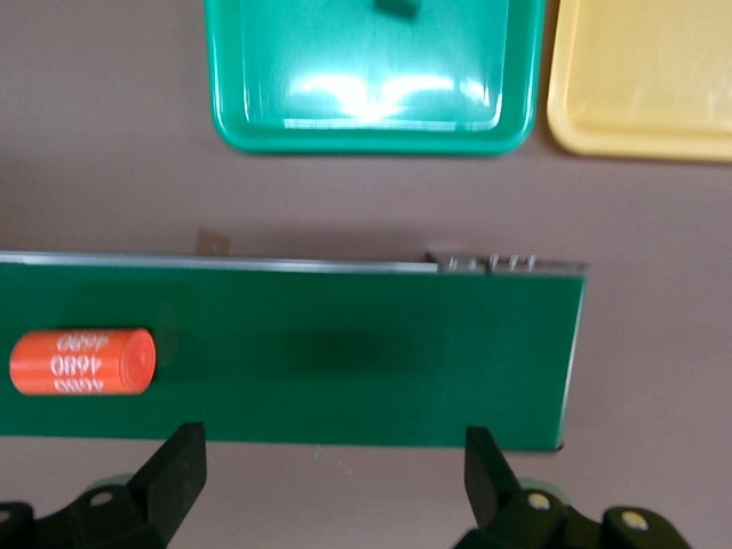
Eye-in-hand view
Input: Along the line the hand is pointing, how far ahead of the fingertips does the orange cylinder lie?
[A] 14.2 centimeters [B] 7.2 centimeters
Output: [A] 14.2 centimeters
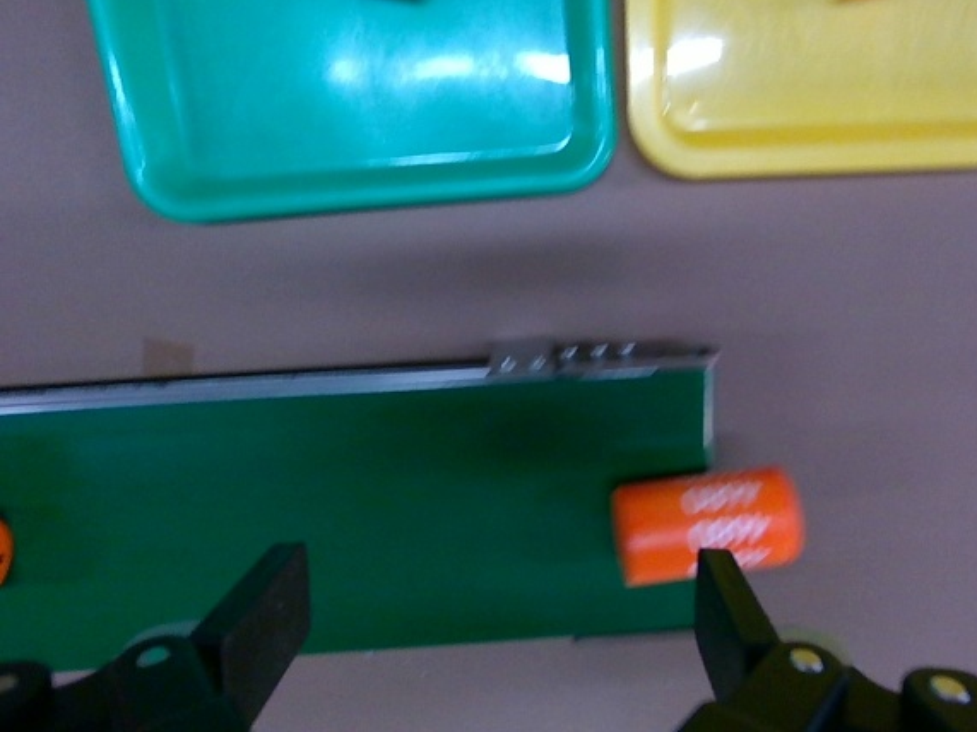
Input: Along the line the hand is pointing, how far ahead of the fingertips does the orange cylinder at (746, 513) lie?
[A] 15.2 centimeters [B] 22.2 centimeters
Output: [A] 15.2 centimeters
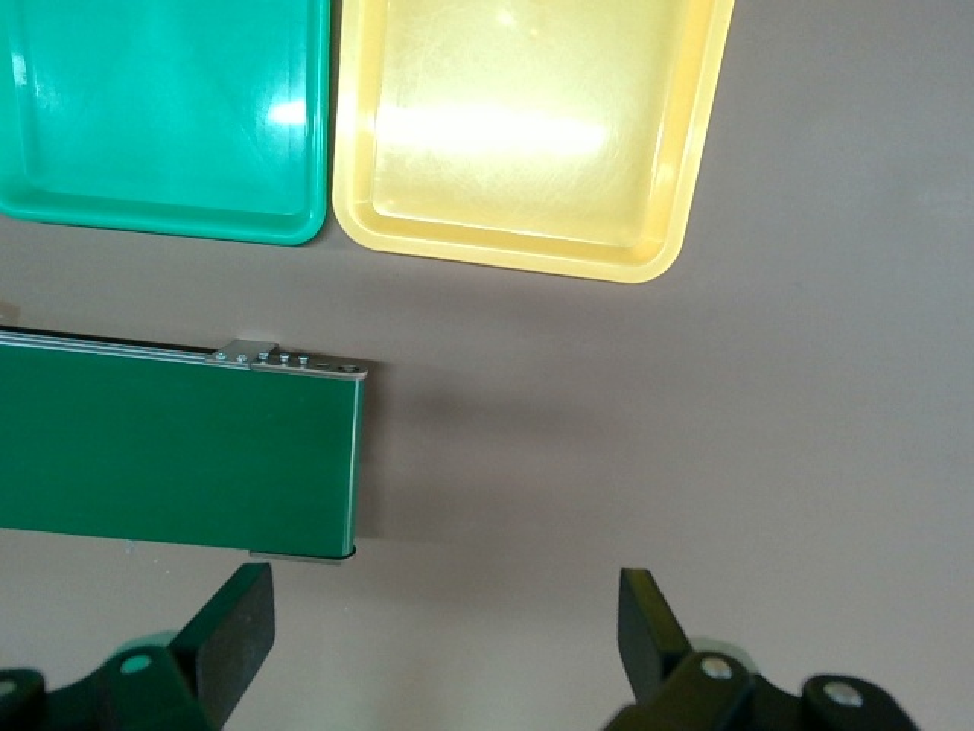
Input: Along the line the hand is pointing, how far ahead of the fingertips does the yellow tray at (519, 133) lie?
[A] 30.9 centimeters [B] 52.8 centimeters [C] 90.3 centimeters
Output: [A] 30.9 centimeters
